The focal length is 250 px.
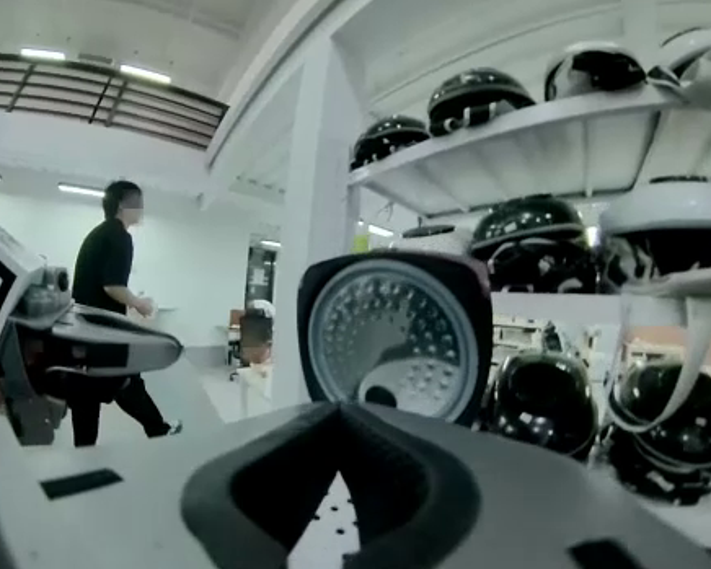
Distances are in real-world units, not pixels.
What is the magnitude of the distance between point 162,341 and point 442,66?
6.324 ft

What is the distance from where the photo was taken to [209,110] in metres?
2.687

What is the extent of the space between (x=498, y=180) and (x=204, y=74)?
5.551 m

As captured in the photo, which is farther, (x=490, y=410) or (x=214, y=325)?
(x=214, y=325)

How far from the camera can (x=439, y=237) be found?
0.677 metres

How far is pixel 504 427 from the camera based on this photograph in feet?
1.692

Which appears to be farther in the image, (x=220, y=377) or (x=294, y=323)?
(x=220, y=377)

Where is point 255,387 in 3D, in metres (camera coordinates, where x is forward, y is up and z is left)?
(1.571, -0.723, 0.692)

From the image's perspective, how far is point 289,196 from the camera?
3.112ft

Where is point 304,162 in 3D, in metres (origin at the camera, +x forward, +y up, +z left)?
(0.892, 0.483, 0.199)

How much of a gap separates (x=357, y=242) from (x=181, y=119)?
3479mm

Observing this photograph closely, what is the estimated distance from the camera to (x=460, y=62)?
45.94 inches

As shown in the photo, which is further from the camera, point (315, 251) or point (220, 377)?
point (220, 377)

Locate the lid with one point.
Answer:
[392, 330]

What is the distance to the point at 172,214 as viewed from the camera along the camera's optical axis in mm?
3275

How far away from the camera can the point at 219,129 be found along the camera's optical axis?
2.138 metres

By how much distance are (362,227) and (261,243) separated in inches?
158.63

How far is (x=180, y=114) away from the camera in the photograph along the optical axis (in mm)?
2420
